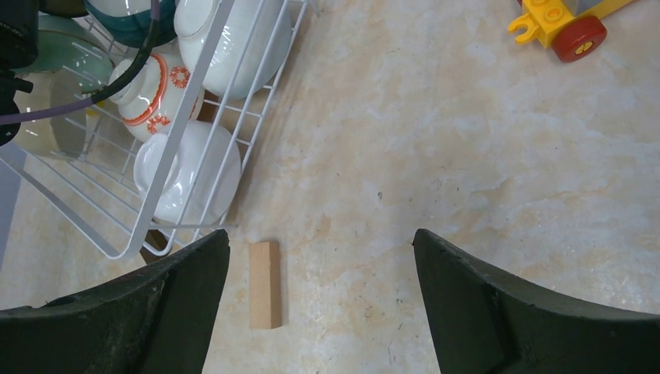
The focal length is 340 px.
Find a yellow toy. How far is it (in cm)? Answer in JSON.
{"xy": [560, 20], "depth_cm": 21.0}
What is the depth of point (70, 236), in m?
0.509
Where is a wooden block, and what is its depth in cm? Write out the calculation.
Location: (265, 283)
Edge pixels: (264, 242), (266, 329)
Size in the image = √((266 − 264)² + (329 − 242)²) = 87 px
Real size ≈ 7.5 cm
Distance = focal length × real size ÷ size in the image = 340 × 7.5 ÷ 87 = 29.3 cm
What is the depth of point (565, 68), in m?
0.228
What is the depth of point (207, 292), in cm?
11.9
